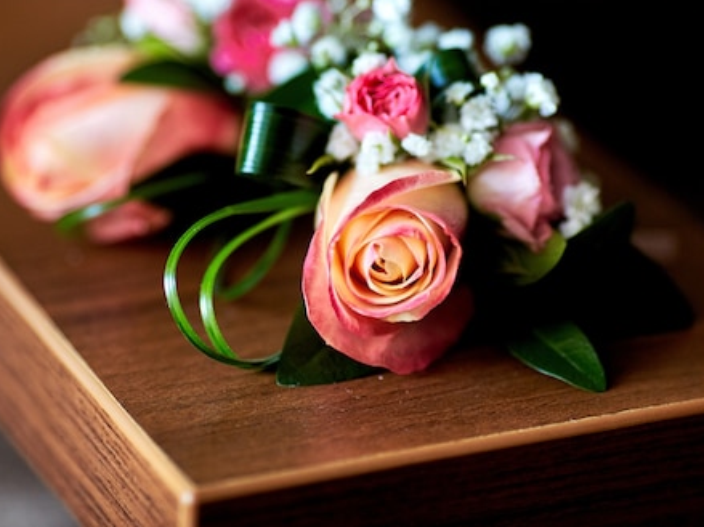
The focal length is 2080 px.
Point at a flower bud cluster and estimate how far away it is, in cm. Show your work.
Location: (414, 52)
Edge pixels: (276, 36), (555, 112)
Span in pixels = sqrt((555 - 276)**2 + (112 - 36)**2) = 289 px
Physical span ~ 7.2 cm
Distance from the camera = focal length * physical span / span in pixels = 2080 * 7.2 / 289 = 51.8 cm
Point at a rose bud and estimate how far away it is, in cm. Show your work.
Location: (525, 181)
Edge pixels: (513, 237), (538, 120)
Span in pixels = sqrt((538 - 513)**2 + (237 - 120)**2) = 120 px
Physical span ~ 2.9 cm
Distance from the camera = focal length * physical span / span in pixels = 2080 * 2.9 / 120 = 50.3 cm
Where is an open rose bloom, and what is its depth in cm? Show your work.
Location: (388, 266)
Edge pixels: (382, 366), (396, 165)
Span in pixels = sqrt((396 - 382)**2 + (366 - 165)**2) = 201 px
Physical span ~ 4.6 cm
Distance from the camera = focal length * physical span / span in pixels = 2080 * 4.6 / 201 = 47.6 cm
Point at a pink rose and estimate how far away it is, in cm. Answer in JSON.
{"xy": [100, 138], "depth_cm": 56.3}
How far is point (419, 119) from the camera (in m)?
0.496
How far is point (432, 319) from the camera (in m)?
0.494
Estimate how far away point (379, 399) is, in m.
0.478
